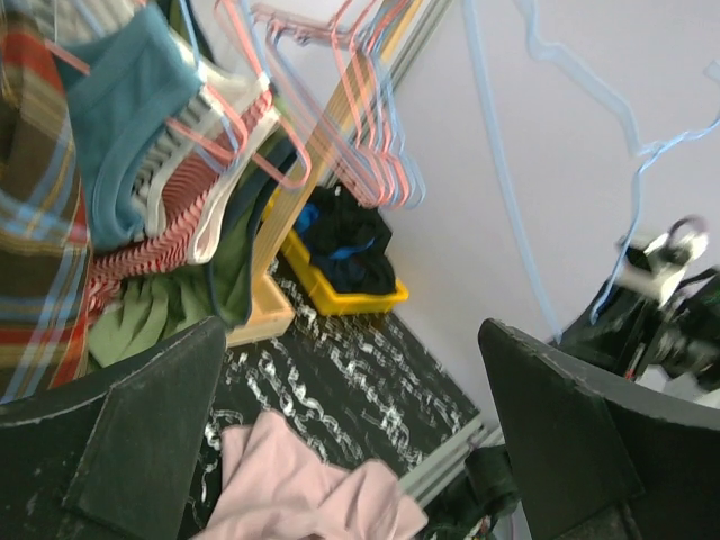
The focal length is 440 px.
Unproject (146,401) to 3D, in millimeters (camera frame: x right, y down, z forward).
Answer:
(-46, 27, 93)

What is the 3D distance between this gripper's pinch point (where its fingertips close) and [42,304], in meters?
0.28

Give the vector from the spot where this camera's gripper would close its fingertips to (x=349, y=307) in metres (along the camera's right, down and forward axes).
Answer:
(-0.024, 0.052, 0.783)

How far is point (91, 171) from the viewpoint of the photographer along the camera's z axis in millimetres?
382

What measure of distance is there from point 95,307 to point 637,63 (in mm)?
927

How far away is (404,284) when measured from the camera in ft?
3.52

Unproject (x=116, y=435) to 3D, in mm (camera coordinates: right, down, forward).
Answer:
(-46, 30, 81)

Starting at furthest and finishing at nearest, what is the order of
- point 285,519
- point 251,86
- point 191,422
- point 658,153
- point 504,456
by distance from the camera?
point 658,153
point 504,456
point 285,519
point 251,86
point 191,422

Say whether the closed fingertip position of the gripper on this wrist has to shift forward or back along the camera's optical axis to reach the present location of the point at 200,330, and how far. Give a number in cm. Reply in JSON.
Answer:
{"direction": "back", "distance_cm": 2.1}

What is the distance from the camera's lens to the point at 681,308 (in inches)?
18.32

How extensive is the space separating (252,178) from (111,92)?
138mm

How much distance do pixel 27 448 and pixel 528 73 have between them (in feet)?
3.24

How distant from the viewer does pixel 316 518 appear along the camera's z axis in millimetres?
513

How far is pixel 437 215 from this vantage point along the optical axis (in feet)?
3.31

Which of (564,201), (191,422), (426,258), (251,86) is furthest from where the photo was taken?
(426,258)

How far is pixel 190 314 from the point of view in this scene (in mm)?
555

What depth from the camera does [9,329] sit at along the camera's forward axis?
0.31 metres

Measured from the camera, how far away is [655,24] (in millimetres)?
739

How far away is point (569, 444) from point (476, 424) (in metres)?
0.89

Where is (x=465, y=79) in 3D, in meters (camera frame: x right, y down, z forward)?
(0.225, -0.423, 0.947)

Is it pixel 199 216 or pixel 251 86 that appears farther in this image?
pixel 199 216

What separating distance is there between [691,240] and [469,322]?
0.57 metres

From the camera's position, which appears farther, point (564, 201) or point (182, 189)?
point (564, 201)

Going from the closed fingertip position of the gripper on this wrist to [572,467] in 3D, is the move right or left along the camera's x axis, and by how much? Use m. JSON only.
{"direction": "right", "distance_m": 0.045}

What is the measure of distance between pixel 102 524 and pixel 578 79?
956 mm

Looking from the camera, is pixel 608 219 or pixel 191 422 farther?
pixel 608 219

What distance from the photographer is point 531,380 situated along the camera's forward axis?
0.361 feet
